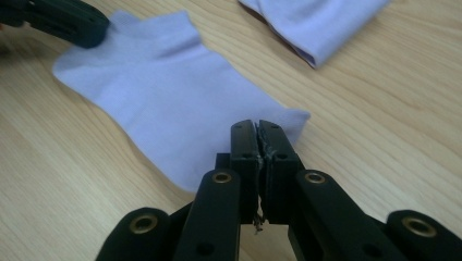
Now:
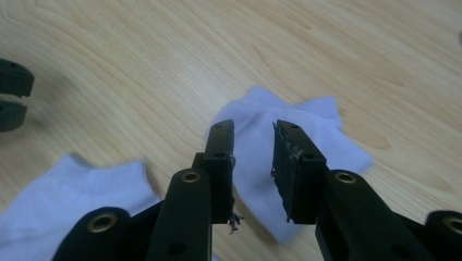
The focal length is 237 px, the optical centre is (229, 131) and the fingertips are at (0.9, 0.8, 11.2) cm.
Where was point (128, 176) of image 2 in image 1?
[175, 21]
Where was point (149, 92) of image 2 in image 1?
out of view
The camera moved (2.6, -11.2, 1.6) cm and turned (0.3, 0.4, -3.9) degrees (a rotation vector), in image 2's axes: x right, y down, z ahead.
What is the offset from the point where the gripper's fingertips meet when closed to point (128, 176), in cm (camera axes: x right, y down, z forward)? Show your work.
Match in image 1: (175, 21)
Lens distortion: small
Corrected for the turn = (175, 21) rotated by (-0.3, -0.4, 3.9) degrees = (181, 19)
Parallax in y = 19 - 176 = -157 px
Pixels from centre = 19 - 131 = -112 px
Depth = (focal length × move down - pixels from centre × move ahead) / parallax = (237 × (-11.2) - (-112) × 1.6) / (-157) = (-2654.4 - (-179.2)) / (-157) = -2475.2 / (-157) = 15.8 cm
Right of the camera = (x - centre x) × depth / focal length = (128 - 229) × 15.8 / 237 = -6.7 cm
Down from the camera = (y - centre y) × depth / focal length = (176 - 131) × 15.8 / 237 = 3.0 cm
From the fingertips = (right, down, depth) - fingertips = (-6.7, 3.0, 15.8) - (0.9, 0.8, 11.2) = (-7.6, 2.2, 4.6) cm
Would closing now pinch that exact spot? no
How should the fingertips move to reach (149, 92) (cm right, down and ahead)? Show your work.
Match in image 1: out of view, so can't triangulate
Estimated depth ≈ 19.4 cm
Right of the camera = (x - centre x) × depth / focal length = (149 - 229) × 19.4 / 237 = -6.5 cm
Down from the camera = (y - centre y) × depth / focal length = (92 - 131) × 19.4 / 237 = -3.2 cm
From the fingertips = (right, down, depth) - fingertips = (-6.5, -3.2, 19.4) - (0.9, 0.8, 11.2) = (-7.4, -4.0, 8.2) cm
Would closing now pinch that exact spot? no
